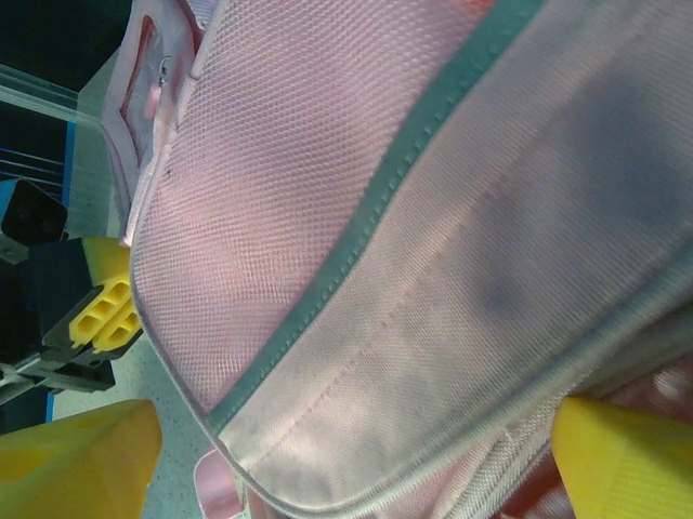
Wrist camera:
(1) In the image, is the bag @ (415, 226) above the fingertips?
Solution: yes
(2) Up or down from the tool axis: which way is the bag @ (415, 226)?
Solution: up
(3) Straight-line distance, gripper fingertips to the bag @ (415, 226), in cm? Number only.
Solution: 4.9
